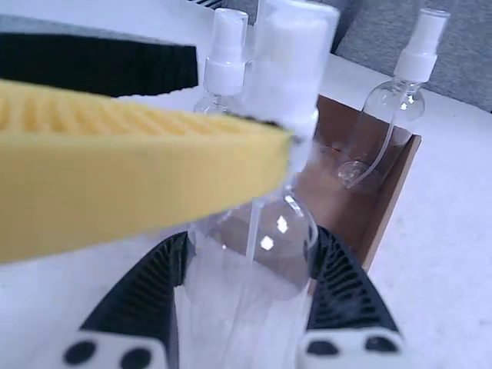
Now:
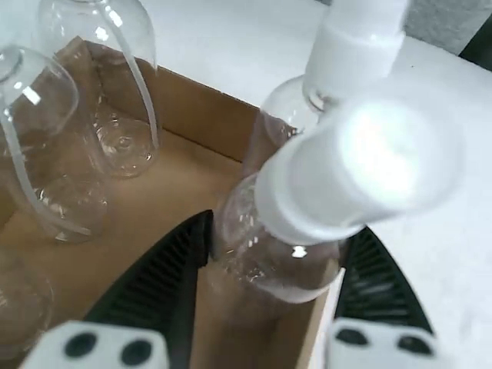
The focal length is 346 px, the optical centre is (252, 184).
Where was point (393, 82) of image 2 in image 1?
[439, 125]
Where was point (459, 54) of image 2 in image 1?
[489, 111]
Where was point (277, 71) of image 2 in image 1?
hidden
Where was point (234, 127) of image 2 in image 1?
[336, 128]
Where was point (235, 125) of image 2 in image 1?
[337, 127]
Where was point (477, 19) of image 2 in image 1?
out of view
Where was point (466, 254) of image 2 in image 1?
out of view
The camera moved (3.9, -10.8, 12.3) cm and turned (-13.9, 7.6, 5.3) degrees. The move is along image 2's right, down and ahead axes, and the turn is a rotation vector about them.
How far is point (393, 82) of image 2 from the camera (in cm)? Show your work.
Match in image 1: (439, 125)
Lens distortion: small
With the camera's turn undone = (439, 125) rotated by (13.9, -7.6, -5.3) degrees = (385, 24)
Disparity in y = 24 − 82 = -58 px
Pixels from centre = 24 − 184 = -160 px
Depth = (focal length × move down − pixels from centre × move ahead) / disparity = (346 × (-10.8) − (-160) × 12.3) / (-58) = (-3736.8 − (-1968)) / (-58) = -1768.8 / (-58) = 30.5 cm
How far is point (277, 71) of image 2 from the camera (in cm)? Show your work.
Match in image 1: hidden, so can't triangulate
Estimated depth ≈ 28.5 cm
